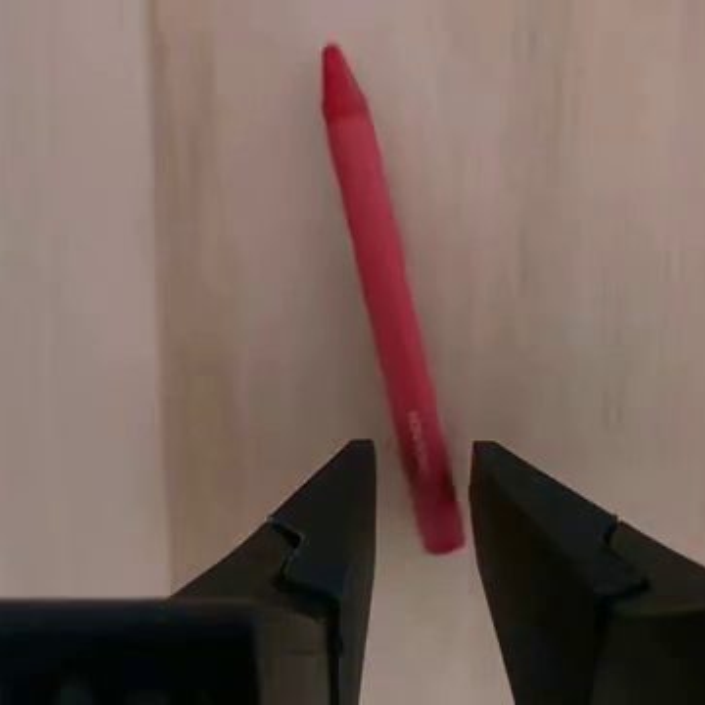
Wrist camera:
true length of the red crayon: 9 cm
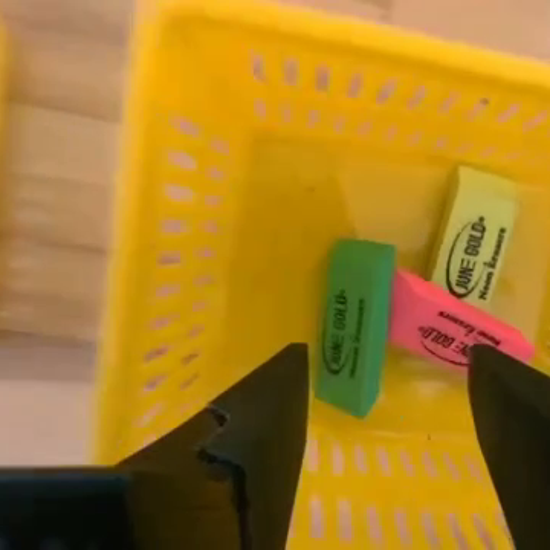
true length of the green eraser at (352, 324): 5 cm
